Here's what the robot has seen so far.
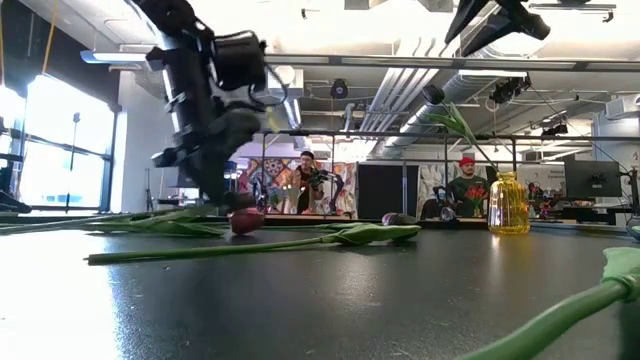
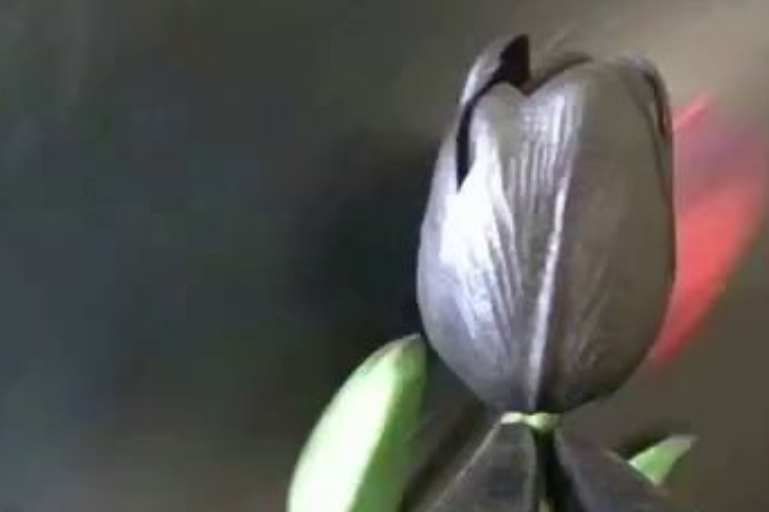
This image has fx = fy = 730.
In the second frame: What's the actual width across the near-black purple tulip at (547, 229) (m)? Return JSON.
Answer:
{"estimate_m": 0.033}
